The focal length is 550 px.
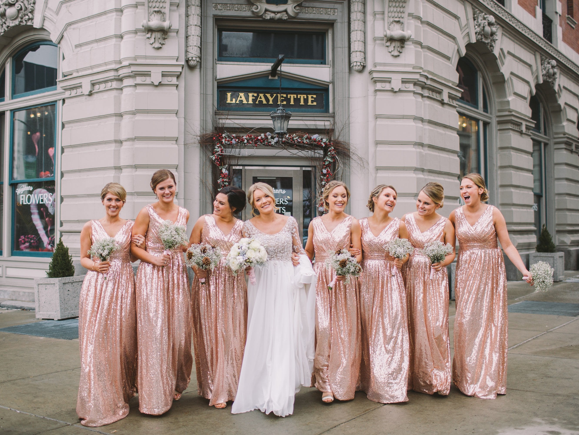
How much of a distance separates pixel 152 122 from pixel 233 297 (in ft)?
20.2

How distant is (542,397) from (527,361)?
1.47 meters

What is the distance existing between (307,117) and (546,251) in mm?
8525

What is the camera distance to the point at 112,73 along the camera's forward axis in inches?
416

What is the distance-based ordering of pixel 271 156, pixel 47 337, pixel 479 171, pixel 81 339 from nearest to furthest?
1. pixel 81 339
2. pixel 47 337
3. pixel 271 156
4. pixel 479 171

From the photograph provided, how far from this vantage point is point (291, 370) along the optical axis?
4.73 meters

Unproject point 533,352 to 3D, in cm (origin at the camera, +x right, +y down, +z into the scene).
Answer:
(305, 169, 679)

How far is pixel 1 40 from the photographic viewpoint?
41.9 ft

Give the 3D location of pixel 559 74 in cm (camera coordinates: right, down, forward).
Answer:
(898, -475, 1809)

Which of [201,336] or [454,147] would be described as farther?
[454,147]

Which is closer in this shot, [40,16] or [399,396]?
[399,396]

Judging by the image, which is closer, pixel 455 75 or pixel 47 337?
pixel 47 337

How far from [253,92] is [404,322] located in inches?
280

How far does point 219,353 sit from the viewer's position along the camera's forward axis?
498 centimetres

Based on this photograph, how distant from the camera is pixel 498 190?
50.1 feet

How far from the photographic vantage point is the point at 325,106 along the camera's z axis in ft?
37.0

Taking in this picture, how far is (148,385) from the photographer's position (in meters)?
4.63

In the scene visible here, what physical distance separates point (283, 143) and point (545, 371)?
654cm

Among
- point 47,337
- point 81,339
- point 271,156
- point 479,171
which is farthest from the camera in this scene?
point 479,171

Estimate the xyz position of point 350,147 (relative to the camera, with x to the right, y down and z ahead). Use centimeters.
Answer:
(123, -141, 1100)

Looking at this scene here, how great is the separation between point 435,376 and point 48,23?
431 inches

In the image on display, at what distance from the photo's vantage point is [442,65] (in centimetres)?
1204

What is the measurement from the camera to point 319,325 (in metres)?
5.16
